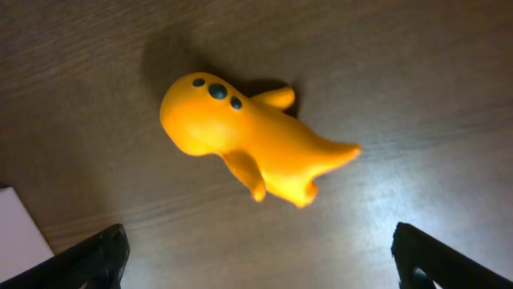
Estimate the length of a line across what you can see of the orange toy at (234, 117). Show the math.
True size ≈ 12.1 cm
Edge pixels: (178, 80), (318, 174)
Size in the image = √((318 - 178)² + (174 - 80)²) = 169 px
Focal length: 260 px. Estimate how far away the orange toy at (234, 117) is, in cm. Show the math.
Depth = focal length · true size / size in the image = 260 · 12.1 / 169 = 18.6 cm
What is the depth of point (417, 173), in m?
0.253
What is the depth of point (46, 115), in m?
0.249
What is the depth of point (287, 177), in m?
0.189
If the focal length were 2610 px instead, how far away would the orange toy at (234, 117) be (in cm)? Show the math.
Depth = focal length · true size / size in the image = 2610 · 12.1 / 169 = 186.9 cm
